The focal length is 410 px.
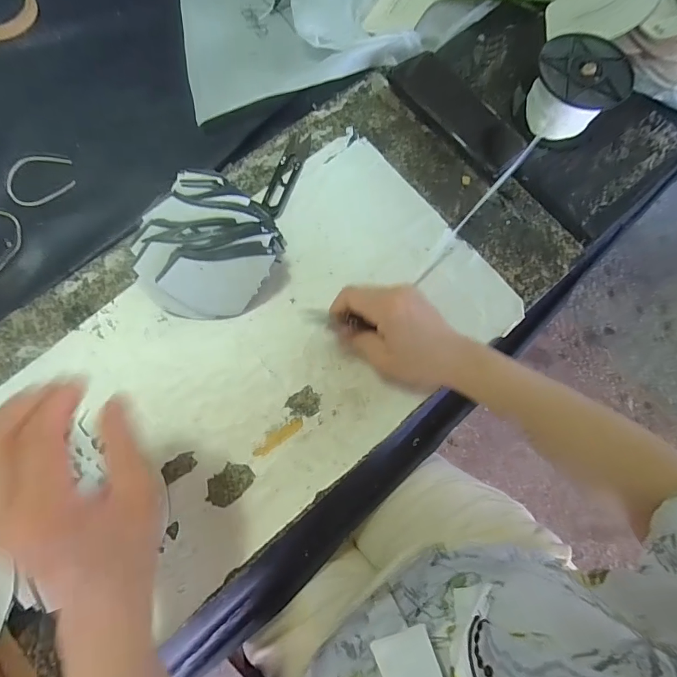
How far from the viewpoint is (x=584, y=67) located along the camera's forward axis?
0.413 metres

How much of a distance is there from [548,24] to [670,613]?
54.1 cm

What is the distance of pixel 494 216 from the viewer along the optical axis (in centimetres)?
42.7

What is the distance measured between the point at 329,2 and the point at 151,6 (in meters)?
0.207

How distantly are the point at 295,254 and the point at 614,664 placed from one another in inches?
14.02

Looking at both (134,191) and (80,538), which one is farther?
(134,191)

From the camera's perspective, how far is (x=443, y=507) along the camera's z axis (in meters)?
0.482

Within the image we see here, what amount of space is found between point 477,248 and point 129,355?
1.137ft

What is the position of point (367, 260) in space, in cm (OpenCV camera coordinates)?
(2.8, -7.6, 40.4)

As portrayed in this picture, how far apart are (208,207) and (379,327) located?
0.182 metres

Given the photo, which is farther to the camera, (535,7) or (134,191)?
(535,7)

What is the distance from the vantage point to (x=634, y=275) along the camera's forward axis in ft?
4.447

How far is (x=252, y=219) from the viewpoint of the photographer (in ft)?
1.195

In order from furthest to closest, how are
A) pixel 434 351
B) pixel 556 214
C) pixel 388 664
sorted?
pixel 556 214 > pixel 434 351 > pixel 388 664

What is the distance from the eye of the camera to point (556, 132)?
1.460 ft

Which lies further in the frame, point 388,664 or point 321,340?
point 321,340

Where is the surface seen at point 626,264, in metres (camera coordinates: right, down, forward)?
(0.933, -0.239, 1.340)

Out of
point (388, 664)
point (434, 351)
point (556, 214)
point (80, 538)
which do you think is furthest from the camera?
point (556, 214)

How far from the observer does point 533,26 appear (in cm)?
48.5

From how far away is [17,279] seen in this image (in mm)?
398

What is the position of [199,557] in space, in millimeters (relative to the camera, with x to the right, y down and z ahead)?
(-115, 182, 343)

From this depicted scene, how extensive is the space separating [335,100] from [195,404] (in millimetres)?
348

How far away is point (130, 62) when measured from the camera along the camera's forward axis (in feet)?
1.516
